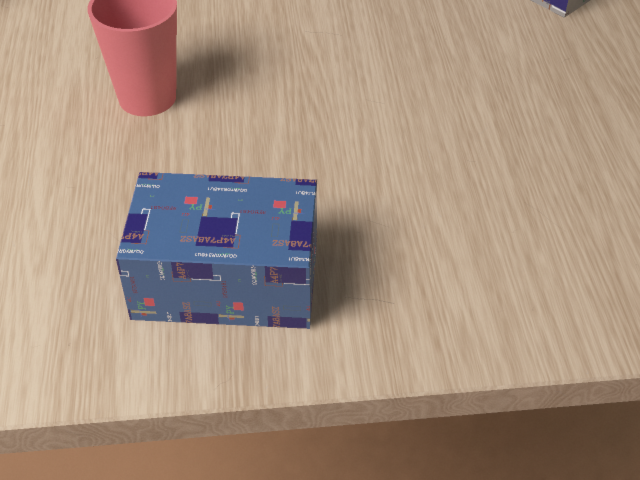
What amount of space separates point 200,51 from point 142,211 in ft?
0.840

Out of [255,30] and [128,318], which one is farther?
[255,30]

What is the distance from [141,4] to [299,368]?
32.3 centimetres

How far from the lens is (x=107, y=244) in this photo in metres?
0.655

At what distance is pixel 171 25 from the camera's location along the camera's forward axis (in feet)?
2.286

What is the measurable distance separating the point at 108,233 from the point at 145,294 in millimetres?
91

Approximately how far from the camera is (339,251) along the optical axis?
2.138 ft

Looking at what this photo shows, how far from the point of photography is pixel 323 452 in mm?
1588

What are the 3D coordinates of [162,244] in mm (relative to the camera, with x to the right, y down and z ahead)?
(-95, 3, 573)

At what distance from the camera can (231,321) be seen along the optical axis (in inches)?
23.80

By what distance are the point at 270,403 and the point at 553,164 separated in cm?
29.4

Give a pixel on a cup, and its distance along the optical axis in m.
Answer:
(138,51), 0.692 m

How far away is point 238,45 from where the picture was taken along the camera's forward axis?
81.1 cm

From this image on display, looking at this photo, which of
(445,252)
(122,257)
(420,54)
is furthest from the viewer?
(420,54)

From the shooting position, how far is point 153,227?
22.93 inches

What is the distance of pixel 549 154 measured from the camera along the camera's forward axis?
28.33 inches

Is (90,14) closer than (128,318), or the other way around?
(128,318)

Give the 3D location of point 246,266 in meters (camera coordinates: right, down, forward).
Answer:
(-0.044, 0.016, 0.564)
